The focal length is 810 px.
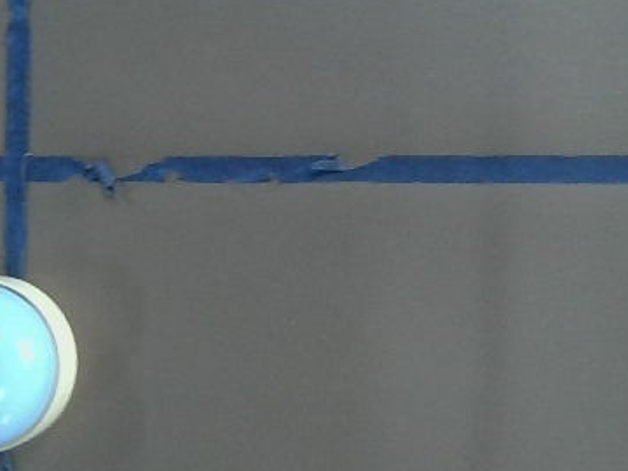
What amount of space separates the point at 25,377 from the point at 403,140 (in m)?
0.155

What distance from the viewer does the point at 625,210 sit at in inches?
11.25

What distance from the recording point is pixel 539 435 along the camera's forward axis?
0.933ft

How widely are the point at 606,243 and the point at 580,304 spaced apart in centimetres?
2.3

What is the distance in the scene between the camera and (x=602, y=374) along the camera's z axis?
28.4 centimetres

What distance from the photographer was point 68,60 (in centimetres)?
30.1

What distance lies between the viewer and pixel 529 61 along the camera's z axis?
0.290 metres

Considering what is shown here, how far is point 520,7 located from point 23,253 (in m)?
0.203

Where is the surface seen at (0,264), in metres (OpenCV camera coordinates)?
(-0.119, 0.011, 0.300)

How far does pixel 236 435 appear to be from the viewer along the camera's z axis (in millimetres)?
291

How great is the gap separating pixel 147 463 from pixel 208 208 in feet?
0.315

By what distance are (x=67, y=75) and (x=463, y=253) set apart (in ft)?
0.529

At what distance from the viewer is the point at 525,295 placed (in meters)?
0.287

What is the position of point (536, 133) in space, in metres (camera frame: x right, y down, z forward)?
(0.078, -0.036, 0.289)

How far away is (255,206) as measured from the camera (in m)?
0.294

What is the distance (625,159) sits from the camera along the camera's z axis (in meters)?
0.286

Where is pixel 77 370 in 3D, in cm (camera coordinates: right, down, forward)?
(-8.8, 5.0, 29.6)

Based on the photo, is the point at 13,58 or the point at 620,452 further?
the point at 13,58

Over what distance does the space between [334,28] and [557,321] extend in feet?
0.428
